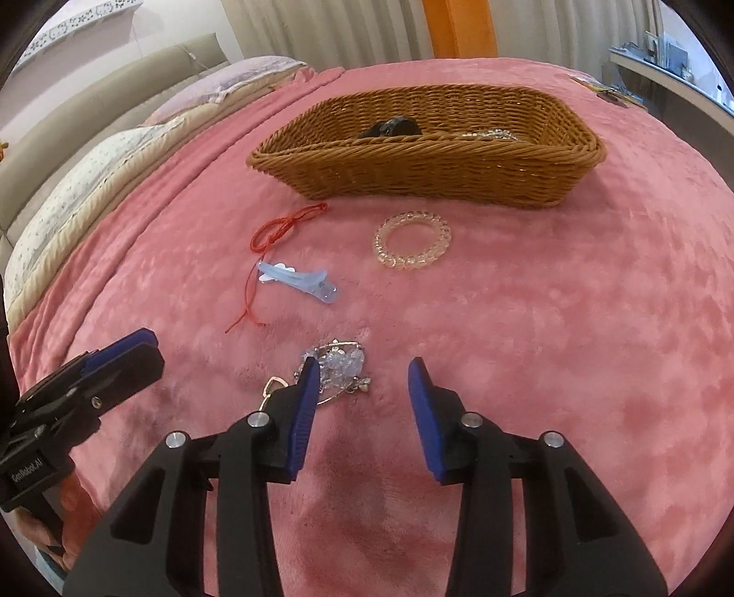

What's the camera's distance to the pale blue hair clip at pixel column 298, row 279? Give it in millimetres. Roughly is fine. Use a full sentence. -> The pale blue hair clip at pixel column 298, row 279 sits about 181mm away.
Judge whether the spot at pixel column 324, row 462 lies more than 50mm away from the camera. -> Yes
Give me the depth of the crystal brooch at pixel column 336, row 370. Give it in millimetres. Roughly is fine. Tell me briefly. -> Estimated at 140mm.
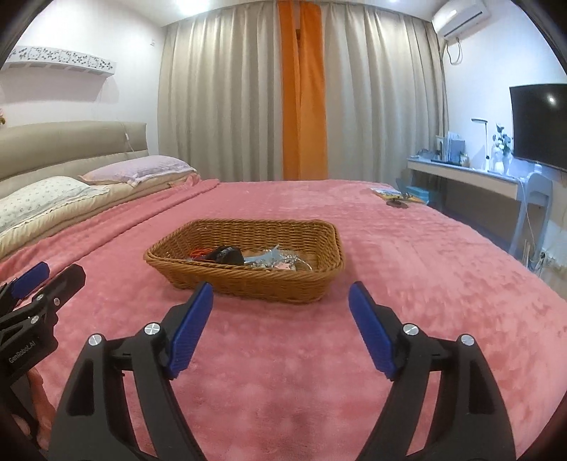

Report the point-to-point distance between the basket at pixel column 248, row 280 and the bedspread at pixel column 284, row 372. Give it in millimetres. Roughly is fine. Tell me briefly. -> Just about 120mm.
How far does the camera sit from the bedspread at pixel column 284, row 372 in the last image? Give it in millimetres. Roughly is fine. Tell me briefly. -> The depth is 173mm.
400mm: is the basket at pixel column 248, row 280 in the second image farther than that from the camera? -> No
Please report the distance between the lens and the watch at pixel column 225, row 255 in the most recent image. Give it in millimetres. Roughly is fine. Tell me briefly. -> About 292mm from the camera.
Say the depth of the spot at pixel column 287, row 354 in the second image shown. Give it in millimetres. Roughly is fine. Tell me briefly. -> Maybe 195mm.
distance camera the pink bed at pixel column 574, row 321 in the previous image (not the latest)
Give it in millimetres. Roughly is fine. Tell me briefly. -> About 120mm.
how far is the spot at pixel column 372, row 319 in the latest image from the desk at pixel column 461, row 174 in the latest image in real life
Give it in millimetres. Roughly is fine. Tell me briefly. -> Close to 1545mm.
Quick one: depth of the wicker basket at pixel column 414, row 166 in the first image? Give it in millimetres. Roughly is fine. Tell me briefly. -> About 182mm.
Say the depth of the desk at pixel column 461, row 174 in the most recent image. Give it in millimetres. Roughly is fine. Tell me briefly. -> 1047mm, roughly.
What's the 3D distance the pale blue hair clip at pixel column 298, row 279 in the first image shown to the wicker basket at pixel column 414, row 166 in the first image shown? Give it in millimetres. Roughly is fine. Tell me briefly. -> Around 112mm.
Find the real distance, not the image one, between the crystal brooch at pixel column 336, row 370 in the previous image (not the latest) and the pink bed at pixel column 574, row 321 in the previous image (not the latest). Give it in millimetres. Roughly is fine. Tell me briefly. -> That's roughly 129mm.
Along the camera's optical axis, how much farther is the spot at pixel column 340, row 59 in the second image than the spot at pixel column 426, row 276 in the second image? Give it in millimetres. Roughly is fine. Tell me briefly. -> That's about 1303mm.
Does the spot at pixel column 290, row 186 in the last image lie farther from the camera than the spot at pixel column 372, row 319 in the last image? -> Yes
